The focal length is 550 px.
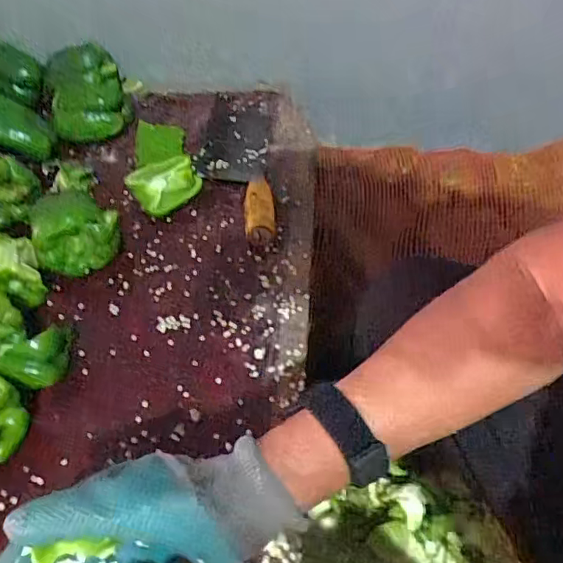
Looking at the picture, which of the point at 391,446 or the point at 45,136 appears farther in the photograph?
the point at 45,136

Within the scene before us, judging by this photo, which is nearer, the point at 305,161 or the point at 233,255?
the point at 233,255

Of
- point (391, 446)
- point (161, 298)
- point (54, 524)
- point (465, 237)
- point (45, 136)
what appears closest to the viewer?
point (54, 524)

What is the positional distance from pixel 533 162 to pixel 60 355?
60.9 cm

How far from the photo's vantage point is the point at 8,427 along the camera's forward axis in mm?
419

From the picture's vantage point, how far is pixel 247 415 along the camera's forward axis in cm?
45.0

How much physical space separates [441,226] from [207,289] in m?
0.395

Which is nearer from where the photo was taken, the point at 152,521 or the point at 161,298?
the point at 152,521

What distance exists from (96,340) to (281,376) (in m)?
0.174

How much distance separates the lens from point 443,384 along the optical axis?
0.994 feet

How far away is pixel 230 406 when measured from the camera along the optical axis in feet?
1.492

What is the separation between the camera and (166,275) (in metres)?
0.548

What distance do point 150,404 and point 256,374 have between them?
0.092 meters

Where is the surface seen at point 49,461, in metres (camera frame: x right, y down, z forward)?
(-0.182, 0.141, 0.427)

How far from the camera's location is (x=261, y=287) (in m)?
0.532

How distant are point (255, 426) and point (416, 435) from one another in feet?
0.563

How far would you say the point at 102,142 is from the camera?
676mm

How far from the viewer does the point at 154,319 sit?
513 millimetres

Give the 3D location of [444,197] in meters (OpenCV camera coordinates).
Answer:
(0.219, -0.112, 0.733)

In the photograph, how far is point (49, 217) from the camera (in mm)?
529

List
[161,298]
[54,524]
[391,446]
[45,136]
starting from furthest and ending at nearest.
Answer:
[45,136] > [161,298] > [391,446] > [54,524]

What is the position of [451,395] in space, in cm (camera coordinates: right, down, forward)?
(9.5, 6.4, 30.5)

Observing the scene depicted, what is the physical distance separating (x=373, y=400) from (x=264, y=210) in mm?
304
